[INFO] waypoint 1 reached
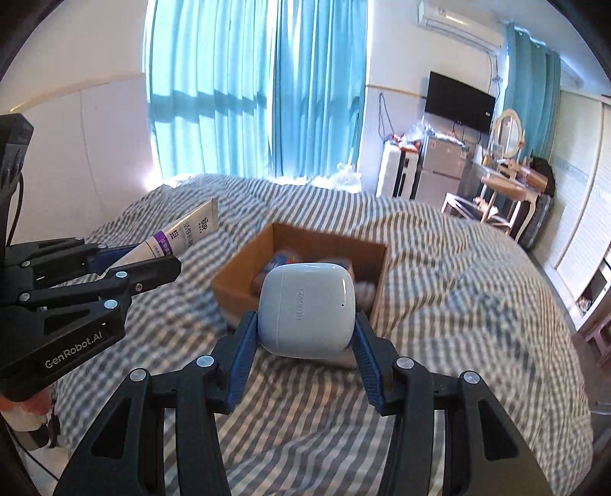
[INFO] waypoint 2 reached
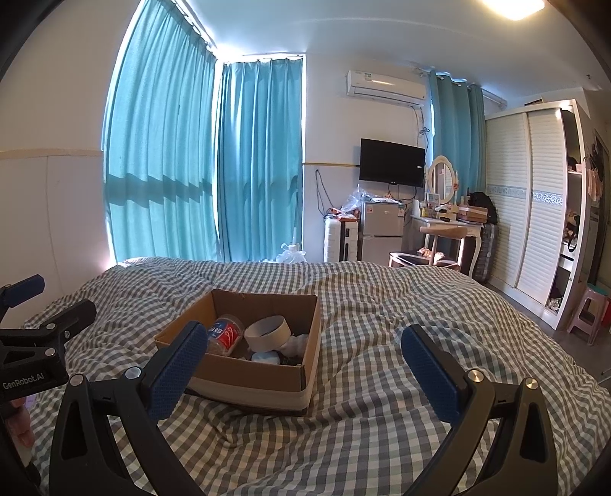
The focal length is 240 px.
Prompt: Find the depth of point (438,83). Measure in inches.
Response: 75.4

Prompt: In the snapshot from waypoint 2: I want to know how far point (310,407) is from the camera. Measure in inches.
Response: 11.2

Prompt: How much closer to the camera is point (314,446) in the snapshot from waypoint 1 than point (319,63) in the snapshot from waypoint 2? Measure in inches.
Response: 69.0

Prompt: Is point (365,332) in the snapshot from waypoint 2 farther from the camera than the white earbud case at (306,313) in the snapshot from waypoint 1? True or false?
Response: True.

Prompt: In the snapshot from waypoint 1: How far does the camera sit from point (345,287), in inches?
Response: 4.4

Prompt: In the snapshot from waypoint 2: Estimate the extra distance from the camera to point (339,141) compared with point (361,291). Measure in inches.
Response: 62.9

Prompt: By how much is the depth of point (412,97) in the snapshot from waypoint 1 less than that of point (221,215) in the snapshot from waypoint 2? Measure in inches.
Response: 29.5

